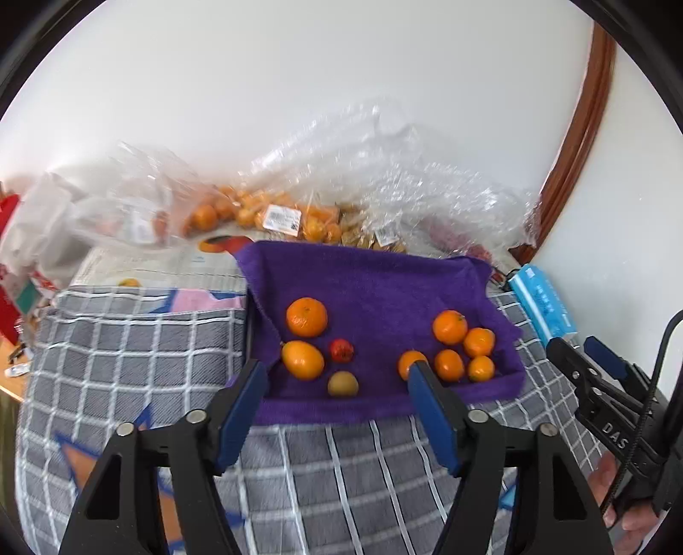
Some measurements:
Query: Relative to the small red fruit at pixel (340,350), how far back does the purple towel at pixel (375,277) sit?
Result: 11 centimeters.
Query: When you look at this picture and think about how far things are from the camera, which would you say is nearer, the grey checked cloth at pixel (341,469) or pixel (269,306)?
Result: The grey checked cloth at pixel (341,469).
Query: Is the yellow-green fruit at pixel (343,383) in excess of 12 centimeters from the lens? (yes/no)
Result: Yes.
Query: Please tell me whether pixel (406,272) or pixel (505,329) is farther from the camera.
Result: Pixel (406,272).
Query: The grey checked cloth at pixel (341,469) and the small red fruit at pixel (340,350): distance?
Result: 11 centimeters.
